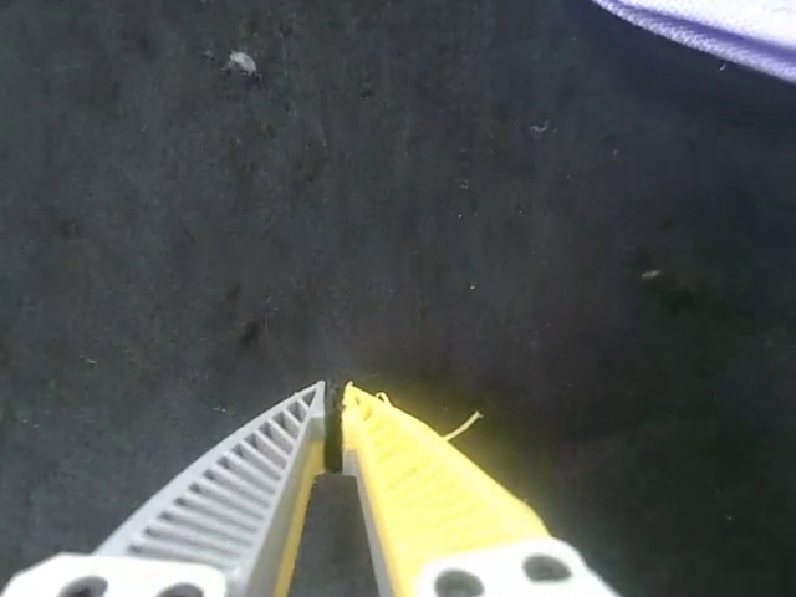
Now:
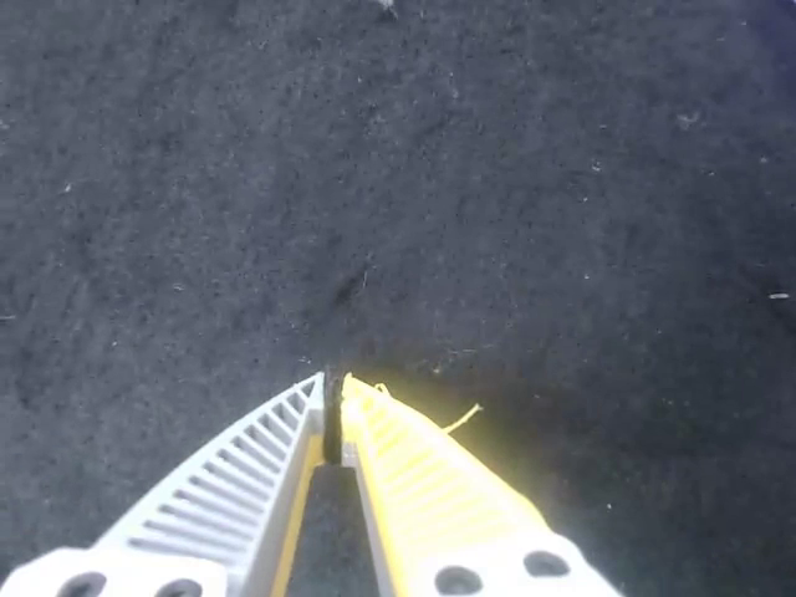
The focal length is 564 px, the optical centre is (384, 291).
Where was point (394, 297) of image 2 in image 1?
[298, 337]
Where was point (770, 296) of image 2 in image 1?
[642, 275]
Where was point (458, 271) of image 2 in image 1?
[353, 302]
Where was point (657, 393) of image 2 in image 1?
[555, 385]
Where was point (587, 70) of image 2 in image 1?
[441, 101]
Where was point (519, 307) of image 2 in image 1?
[415, 326]
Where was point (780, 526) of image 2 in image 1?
[698, 494]
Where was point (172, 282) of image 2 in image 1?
[86, 360]
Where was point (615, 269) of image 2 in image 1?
[496, 275]
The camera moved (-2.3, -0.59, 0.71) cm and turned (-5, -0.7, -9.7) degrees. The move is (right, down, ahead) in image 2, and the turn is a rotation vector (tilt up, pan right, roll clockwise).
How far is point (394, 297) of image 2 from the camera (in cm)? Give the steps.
Same point in image 1: (298, 337)
Lens distortion: small
Without the rotation = (298, 337) rotated by (5, 0.7, 9.7) degrees = (303, 273)
Disparity in x = 303 − 394 = -91 px
Pixels from centre = 303 − 384 = -81 px
Depth = (focal length × move right − pixels from centre × move ahead) ÷ disparity = (564 × (-2.3) − (-81) × 0.71) ÷ (-91) = (-1297.2 − (-57.51)) ÷ (-91) = -1239.69 ÷ (-91) = 13.6 cm
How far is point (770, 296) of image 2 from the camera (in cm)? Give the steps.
Same point in image 1: (642, 275)
Lens distortion: small
Without the rotation = (642, 275) rotated by (5, 0.7, 9.7) degrees = (654, 270)
Disparity in x = 654 − 770 = -116 px
Pixels from centre = 654 − 384 = 270 px
Depth = (focal length × move right − pixels from centre × move ahead) ÷ disparity = (564 × (-2.3) − 270 × 0.71) ÷ (-116) = (-1297.2 − 191.7) ÷ (-116) = -1488.9 ÷ (-116) = 12.8 cm
